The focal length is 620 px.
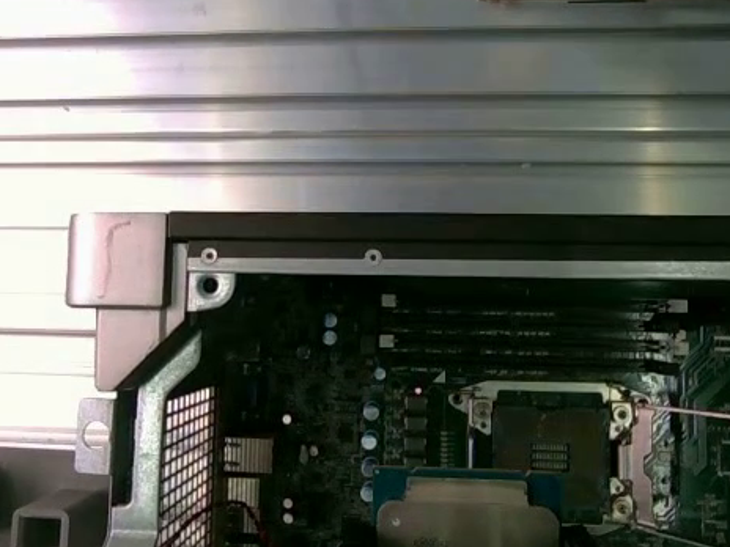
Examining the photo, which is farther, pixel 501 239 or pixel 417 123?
pixel 417 123

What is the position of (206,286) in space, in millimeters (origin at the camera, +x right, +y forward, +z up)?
(-49, 194, -4)

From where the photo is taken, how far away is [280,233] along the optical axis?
18.5cm

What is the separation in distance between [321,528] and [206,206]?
7.45 inches

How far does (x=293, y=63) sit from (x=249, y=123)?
1.73 inches

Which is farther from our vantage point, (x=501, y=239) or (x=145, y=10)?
(x=145, y=10)

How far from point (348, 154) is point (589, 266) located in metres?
0.21

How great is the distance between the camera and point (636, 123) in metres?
0.34

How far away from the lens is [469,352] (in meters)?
0.32

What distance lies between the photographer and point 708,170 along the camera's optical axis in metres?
0.34

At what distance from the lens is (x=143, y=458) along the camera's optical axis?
20.1 centimetres

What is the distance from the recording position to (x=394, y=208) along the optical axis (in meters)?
0.35

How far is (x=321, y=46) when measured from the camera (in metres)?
0.36

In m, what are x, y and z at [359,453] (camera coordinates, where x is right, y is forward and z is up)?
(-0.003, 0.324, -0.093)

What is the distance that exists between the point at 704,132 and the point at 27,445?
0.42m

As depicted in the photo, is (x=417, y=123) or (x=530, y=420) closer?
(x=530, y=420)

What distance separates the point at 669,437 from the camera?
0.31 m
